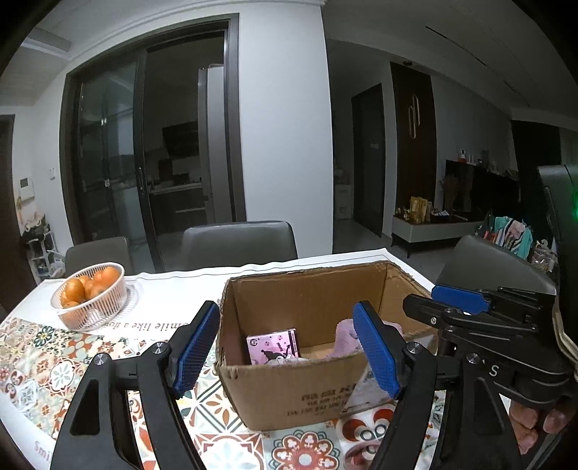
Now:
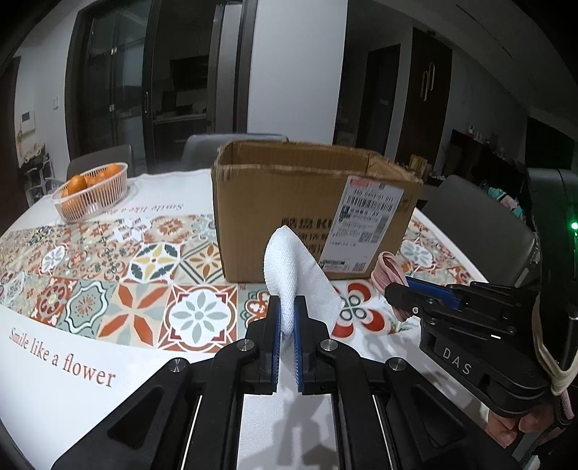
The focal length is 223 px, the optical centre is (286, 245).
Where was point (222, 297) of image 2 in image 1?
[248, 446]
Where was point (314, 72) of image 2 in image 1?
[304, 133]
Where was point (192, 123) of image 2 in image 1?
[189, 193]
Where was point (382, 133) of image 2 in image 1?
[378, 180]
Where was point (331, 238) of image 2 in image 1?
[356, 393]
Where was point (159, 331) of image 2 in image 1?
out of view
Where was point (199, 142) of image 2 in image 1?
[197, 235]
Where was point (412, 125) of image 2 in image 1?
[407, 166]
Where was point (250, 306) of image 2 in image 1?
[277, 454]
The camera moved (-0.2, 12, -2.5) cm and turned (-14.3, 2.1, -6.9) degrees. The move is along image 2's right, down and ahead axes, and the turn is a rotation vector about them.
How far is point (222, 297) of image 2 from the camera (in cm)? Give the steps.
Same point in image 1: (248, 446)
Lens distortion: too large to triangulate
Estimated depth ≈ 25.9 cm
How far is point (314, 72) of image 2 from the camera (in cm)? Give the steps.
Same point in image 1: (304, 133)
Lens distortion: too large to triangulate
Estimated depth ≈ 109.3 cm
